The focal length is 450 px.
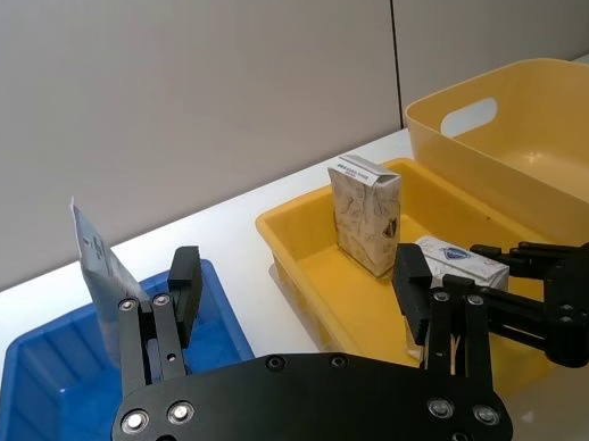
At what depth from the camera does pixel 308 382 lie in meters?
0.12

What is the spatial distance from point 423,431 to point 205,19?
0.45m

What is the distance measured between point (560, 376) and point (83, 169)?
467 millimetres

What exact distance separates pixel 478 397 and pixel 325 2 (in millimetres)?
490

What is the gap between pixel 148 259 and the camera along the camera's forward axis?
0.49 metres

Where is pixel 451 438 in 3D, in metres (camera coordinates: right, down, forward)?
(0.037, 0.051, 0.106)

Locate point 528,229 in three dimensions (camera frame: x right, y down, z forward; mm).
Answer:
(172, 6, 333)

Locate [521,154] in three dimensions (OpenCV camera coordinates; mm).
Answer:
(272, -80, 538)

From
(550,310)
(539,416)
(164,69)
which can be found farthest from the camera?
(164,69)

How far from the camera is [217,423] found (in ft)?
0.36

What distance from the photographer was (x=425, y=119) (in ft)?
1.57

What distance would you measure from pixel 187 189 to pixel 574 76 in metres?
0.44

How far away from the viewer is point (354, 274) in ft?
1.37

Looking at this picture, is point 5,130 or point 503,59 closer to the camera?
point 5,130

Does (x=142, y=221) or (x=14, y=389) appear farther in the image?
(x=142, y=221)

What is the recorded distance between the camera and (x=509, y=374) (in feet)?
0.89

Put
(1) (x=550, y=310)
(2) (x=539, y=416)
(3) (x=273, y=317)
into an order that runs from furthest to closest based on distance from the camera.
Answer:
(3) (x=273, y=317)
(2) (x=539, y=416)
(1) (x=550, y=310)

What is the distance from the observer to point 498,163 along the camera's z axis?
0.33 meters

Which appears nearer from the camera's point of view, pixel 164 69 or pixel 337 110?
pixel 164 69

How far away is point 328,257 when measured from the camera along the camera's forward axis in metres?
0.44

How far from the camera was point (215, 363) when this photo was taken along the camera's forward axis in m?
0.36

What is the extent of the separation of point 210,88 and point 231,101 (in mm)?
30

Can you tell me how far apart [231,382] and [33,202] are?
0.43 m
